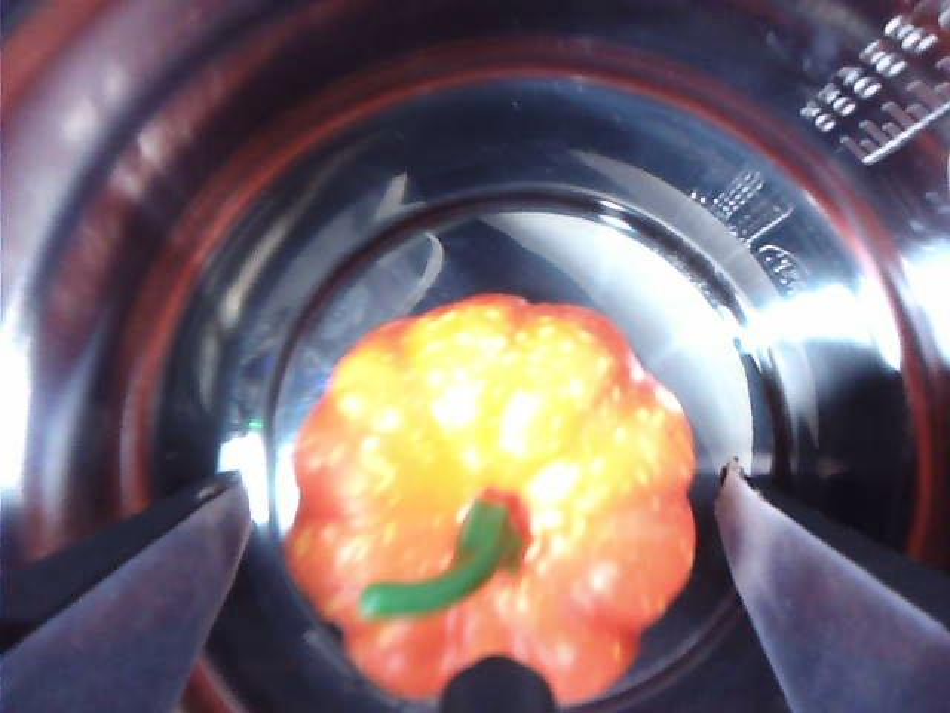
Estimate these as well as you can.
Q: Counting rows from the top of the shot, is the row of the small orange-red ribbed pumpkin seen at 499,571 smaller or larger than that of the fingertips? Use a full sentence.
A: The row number is larger for the small orange-red ribbed pumpkin seen at 499,571.
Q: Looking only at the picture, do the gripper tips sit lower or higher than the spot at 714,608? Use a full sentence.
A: In the picture, the gripper tips appear higher than the spot at 714,608.
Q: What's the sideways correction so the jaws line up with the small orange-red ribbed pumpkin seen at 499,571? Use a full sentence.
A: Centering the tool tip on the small orange-red ribbed pumpkin seen at 499,571 calls for a sideways translation of 0.2 centimeters right.
